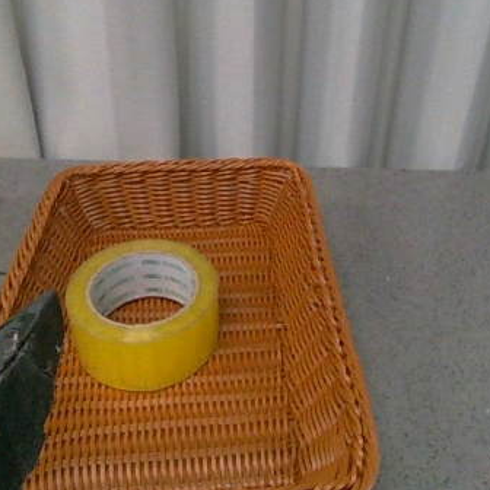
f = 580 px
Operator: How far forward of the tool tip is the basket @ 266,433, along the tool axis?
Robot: 6.8 in
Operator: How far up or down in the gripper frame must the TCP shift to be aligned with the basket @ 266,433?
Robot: 10.8 in down
